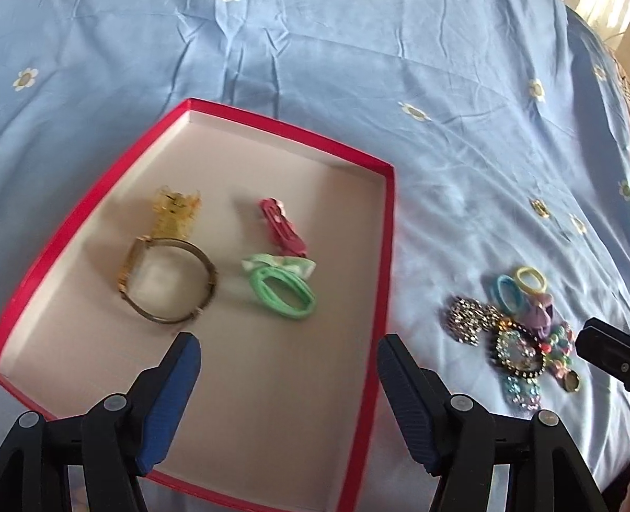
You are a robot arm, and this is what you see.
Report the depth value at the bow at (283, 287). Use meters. Estimated at 0.207 meters.
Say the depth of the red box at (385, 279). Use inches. 8.4 inches or so.
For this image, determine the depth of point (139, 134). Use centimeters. Point (139, 134) sits about 27.9 centimeters away.
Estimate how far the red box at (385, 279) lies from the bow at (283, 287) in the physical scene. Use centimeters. It comes to 6.8 centimeters.
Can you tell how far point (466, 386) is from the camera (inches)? It's 7.7 inches away.
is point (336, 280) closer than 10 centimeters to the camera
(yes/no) no
